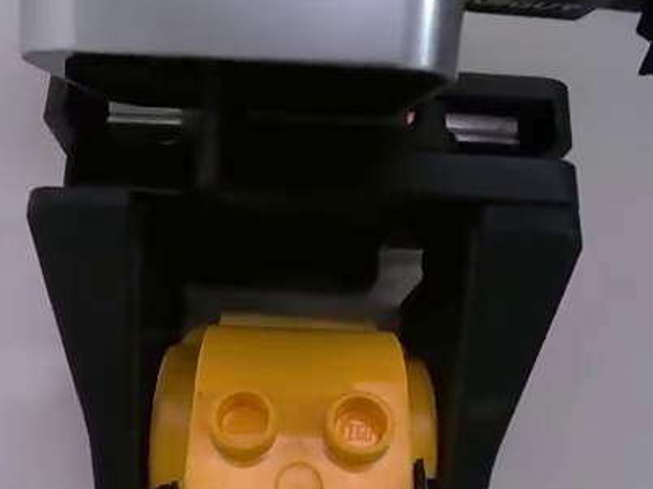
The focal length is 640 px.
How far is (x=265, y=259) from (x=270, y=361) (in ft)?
0.19

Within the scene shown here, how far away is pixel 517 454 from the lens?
15.2 centimetres

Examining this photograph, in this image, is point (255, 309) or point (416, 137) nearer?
point (416, 137)

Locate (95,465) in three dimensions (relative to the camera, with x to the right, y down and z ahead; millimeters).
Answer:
(-42, 40, 108)

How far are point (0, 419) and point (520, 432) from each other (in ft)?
0.41

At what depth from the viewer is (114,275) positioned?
0.10 metres

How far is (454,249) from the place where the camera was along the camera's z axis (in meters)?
0.12

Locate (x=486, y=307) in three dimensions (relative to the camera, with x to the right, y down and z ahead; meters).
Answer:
(0.027, 0.011, 0.111)

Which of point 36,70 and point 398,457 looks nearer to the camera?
point 398,457

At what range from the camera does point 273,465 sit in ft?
0.29

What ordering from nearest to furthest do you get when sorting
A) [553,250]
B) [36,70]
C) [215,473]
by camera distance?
[215,473]
[553,250]
[36,70]

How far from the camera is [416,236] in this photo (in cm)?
13.0

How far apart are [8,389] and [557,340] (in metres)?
0.14

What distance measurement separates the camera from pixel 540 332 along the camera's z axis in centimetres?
11.2

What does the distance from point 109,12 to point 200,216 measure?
6.6cm

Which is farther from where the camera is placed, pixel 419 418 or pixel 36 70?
pixel 36 70

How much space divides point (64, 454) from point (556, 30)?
0.24 metres

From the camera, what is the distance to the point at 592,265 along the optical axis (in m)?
0.19

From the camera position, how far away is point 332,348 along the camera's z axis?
0.10m

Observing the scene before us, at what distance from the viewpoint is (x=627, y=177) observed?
0.22 meters

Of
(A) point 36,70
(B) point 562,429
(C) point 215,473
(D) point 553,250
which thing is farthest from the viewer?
(A) point 36,70

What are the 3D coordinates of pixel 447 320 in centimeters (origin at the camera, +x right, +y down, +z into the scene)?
(2.2, 1.4, 12.0)

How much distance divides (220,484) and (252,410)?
12 mm
